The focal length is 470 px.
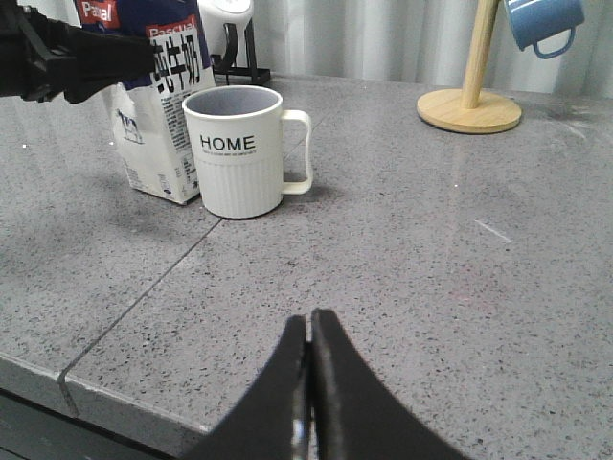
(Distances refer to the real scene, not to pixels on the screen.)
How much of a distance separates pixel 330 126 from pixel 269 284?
0.319m

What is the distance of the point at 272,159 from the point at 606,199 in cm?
30.7

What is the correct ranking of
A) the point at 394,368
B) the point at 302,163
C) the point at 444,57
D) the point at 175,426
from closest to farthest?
the point at 175,426
the point at 394,368
the point at 302,163
the point at 444,57

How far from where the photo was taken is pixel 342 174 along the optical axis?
49.3 centimetres

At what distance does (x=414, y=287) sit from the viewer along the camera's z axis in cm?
33.9

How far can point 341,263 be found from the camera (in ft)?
1.197

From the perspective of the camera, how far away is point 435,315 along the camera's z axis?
314 millimetres

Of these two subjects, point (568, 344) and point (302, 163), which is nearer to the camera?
point (568, 344)

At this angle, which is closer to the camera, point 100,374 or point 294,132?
point 100,374

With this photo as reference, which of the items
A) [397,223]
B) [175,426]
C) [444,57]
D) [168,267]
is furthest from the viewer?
[444,57]

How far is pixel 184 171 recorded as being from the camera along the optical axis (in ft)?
1.407

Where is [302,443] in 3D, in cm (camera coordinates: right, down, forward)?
(0.0, 3.1, 6.6)

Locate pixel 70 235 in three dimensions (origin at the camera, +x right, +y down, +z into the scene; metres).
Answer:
(-0.201, 0.014, 0.410)

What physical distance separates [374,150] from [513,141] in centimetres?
16.4

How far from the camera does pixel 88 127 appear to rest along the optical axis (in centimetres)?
62.9

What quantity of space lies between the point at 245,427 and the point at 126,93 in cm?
38.0

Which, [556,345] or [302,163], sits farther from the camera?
[302,163]

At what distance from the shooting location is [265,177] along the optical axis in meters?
0.407

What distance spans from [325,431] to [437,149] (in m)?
0.495

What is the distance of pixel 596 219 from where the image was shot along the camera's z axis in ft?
1.335

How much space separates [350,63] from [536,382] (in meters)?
0.643

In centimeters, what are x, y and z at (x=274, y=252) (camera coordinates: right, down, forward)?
(-2.4, 2.7, 37.9)

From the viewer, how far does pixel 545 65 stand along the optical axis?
709 millimetres
